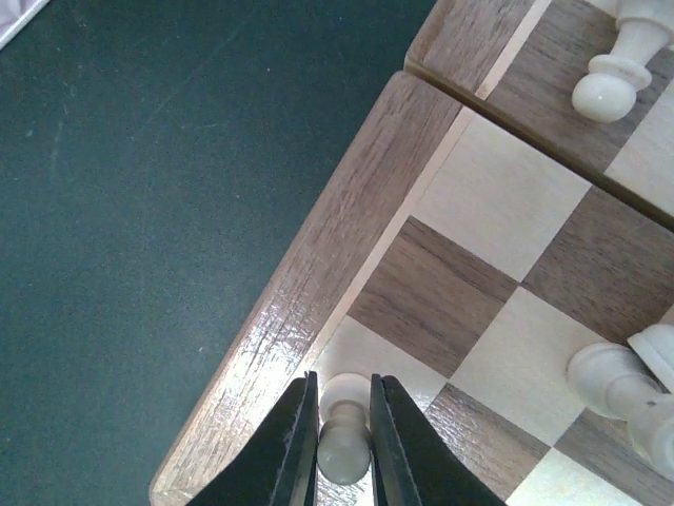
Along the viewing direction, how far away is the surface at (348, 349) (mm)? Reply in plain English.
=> 106mm.
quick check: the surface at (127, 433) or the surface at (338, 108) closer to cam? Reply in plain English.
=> The surface at (338, 108) is closer to the camera.
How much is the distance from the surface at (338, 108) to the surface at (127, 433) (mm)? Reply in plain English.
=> Just about 136mm.
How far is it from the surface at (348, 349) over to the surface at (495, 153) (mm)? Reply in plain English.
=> I'd say 59mm.
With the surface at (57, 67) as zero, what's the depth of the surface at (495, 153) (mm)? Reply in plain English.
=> Approximately -40mm.
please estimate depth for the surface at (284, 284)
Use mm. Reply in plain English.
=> Around 106mm.
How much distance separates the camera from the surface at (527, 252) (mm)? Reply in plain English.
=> 96mm or so.
